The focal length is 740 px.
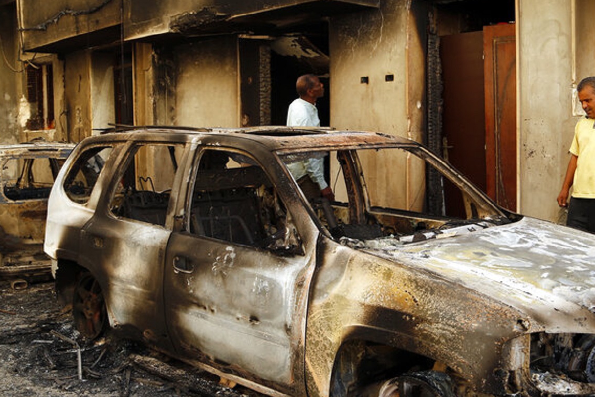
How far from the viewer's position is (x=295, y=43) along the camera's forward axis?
1026 cm

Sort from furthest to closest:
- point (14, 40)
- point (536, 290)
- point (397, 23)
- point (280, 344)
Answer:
point (14, 40) > point (397, 23) > point (280, 344) > point (536, 290)

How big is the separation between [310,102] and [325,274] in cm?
399

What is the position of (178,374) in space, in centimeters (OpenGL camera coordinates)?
(-75, -111, -475)

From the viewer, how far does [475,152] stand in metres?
7.67

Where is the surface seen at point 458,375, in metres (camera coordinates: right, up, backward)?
(0.70, -0.77, -3.18)

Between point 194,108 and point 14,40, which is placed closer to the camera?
point 194,108

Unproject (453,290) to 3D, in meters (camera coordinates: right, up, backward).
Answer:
(0.67, -0.39, -3.11)

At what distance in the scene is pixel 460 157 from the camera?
7.81 metres

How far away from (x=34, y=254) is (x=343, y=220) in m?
3.81

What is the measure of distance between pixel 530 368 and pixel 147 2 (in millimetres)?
8489

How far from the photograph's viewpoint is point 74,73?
13.8 m

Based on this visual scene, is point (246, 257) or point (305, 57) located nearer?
point (246, 257)

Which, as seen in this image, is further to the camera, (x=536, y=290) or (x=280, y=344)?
(x=280, y=344)

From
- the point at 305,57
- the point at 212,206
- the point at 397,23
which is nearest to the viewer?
the point at 212,206

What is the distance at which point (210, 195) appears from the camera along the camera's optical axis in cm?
528

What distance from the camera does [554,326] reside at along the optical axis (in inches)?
115

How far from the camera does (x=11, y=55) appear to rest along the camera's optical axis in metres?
16.0

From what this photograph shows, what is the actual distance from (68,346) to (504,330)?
3.75 metres

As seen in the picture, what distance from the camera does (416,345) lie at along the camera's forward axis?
3167mm

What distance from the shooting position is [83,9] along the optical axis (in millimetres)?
11478

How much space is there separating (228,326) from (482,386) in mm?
1567

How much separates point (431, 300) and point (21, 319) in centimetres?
455
